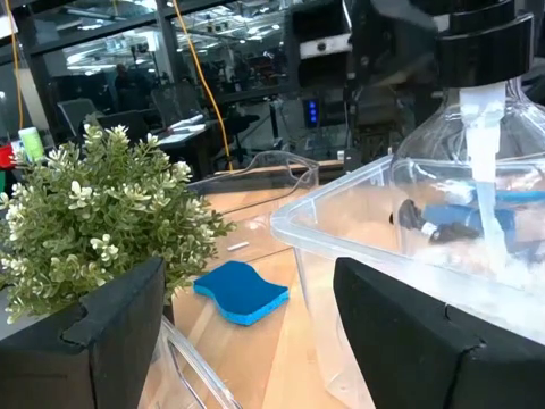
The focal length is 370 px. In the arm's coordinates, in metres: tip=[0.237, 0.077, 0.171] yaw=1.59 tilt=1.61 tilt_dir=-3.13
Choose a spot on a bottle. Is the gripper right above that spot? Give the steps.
Bottle: pixel (477, 68)
Spot straight below the gripper: below the image
Error right in the image ~ 0.123 m
Error up in the image ~ 0.089 m
Image right, in the arm's axes = (cos(yaw), sin(yaw)) = (cos(1.59), sin(1.59)) = (-0.019, 1.000)
Image up, in the arm's axes = (-sin(yaw), cos(yaw)) = (-1.000, -0.019)
Move = error right * image right + error up * image up = 0.123 * (-0.019, 1.000) + 0.089 * (-1.000, -0.019) = (-0.091, 0.121) m
Goal = tip + move = (0.237, 0.077) + (-0.091, 0.121) = (0.146, 0.198) m
Distance to move = sqrt((-0.091)**2 + 0.121**2) = 0.151 m
Lined up (within 0.02 m)? 0.151 >= 0.02, so no
